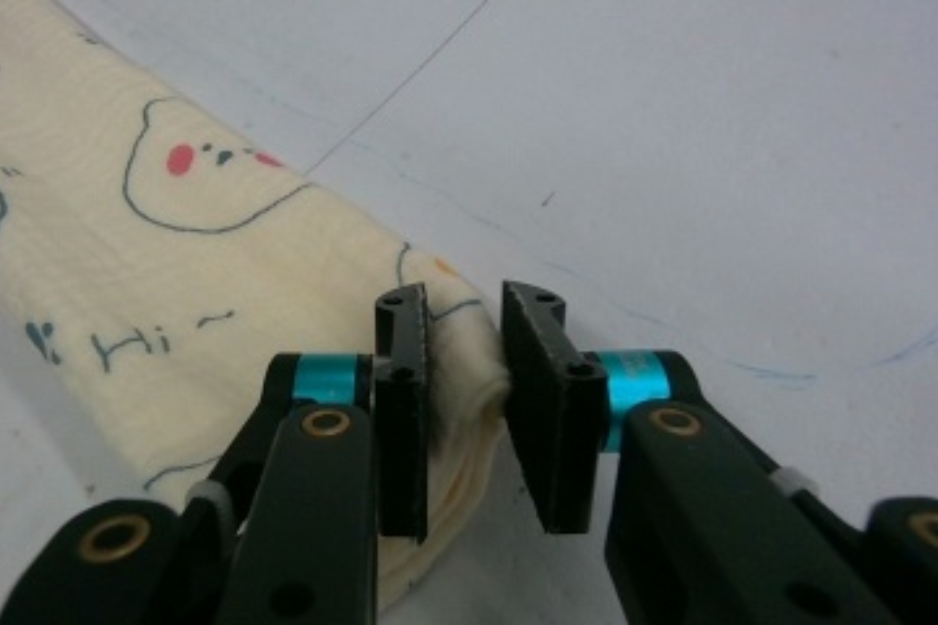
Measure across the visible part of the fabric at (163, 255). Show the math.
Real size ≈ 6.4 cm
Edge pixels: (73, 392), (241, 138)
Size in pixels = √((241 - 73)² + (392 - 138)²) = 305 px
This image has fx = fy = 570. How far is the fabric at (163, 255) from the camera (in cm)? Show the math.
Depth = focal length · real size / size in pixels = 570 · 6.4 / 305 = 12.0 cm
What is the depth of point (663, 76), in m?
0.137
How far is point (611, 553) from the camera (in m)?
0.071
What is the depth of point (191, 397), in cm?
9.7
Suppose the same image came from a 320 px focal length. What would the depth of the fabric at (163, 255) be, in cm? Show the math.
Depth = focal length · real size / size in pixels = 320 · 6.4 / 305 = 6.7 cm
